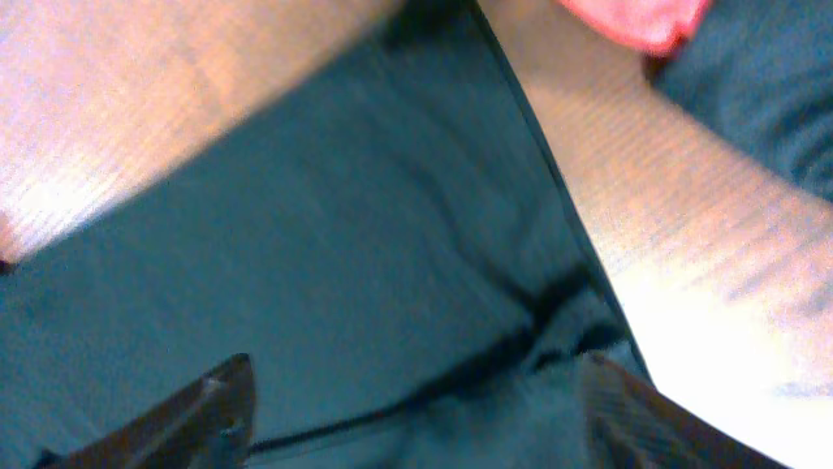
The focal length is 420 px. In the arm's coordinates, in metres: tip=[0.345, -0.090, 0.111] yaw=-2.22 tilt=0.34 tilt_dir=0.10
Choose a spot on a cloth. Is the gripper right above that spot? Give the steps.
Cloth: pixel (359, 248)
Where the gripper would land: (471, 258)
Gap right in the image ~ -0.061 m
Gap up in the image ~ 0.003 m
Image right, in the arm's axes = (cos(yaw), sin(yaw)) = (cos(-2.22), sin(-2.22)) = (-0.605, -0.797)
Image up, in the arm's axes = (-sin(yaw), cos(yaw)) = (0.797, -0.605)
Move = gap right * image right + gap up * image up = -0.061 * (-0.605, -0.797) + 0.003 * (0.797, -0.605) = (0.039, 0.047) m
New position = tip + move = (0.345, -0.090) + (0.039, 0.047) = (0.384, -0.043) m
Length of the move = sqrt(0.039**2 + 0.047**2) = 0.061 m
Lined up (within 0.02 m)? 0.061 >= 0.02, so no
